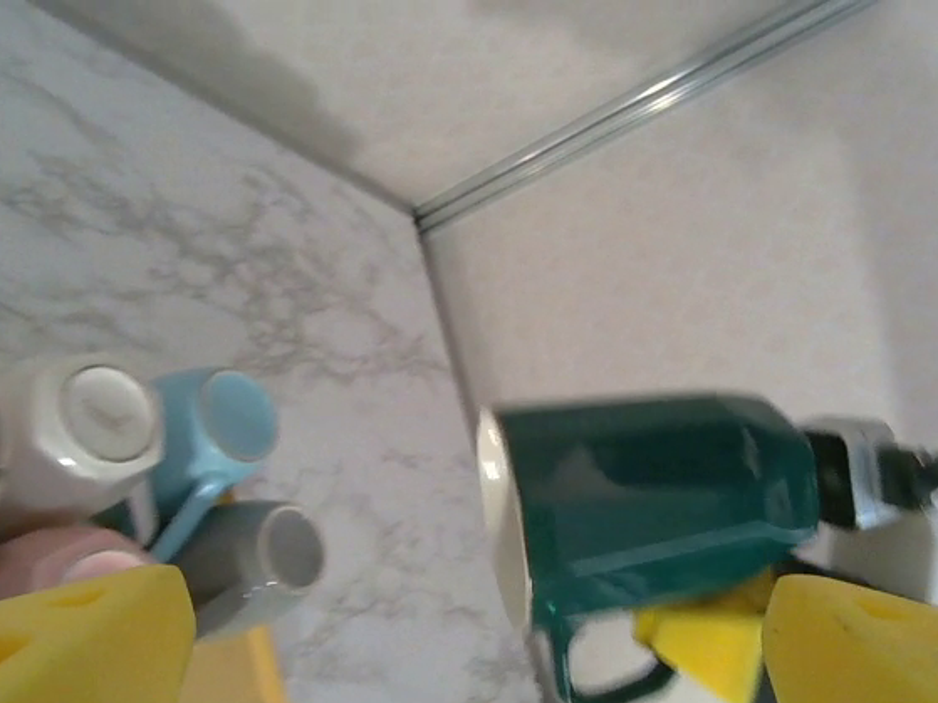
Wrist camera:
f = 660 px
If the wrist camera were remounted upside down, on which side of the dark green mug would the gripper show up in its photos, left or right? Answer: Right
If the dark green mug were shoved to the left across the picture, would it head toward the middle or the edge? Answer: The middle
If you push the handle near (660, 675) sideways from its left side, as seen from the camera, does it move toward the gripper or away from the gripper? Answer: Away from the gripper
